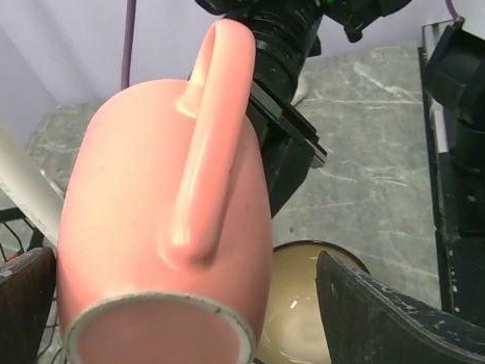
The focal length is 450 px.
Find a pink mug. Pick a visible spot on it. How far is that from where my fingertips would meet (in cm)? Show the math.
Where the fingertips would meet: pixel (185, 261), depth ≈ 14.9 cm
Pink mug: pixel (167, 221), depth ≈ 13.1 cm
Ahead = object depth - fingertip depth = 13.1 - 14.9 = -1.8 cm
Right of the fingertips ≈ -0.5 cm
Down from the fingertips ≈ -1.4 cm
Distance = √(ahead² + right² + down²) = √((-1.8)² + (-0.5)² + (-1.4)²) = 2.3 cm
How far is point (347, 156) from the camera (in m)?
0.551
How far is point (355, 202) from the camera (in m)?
0.501
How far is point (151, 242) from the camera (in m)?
0.128
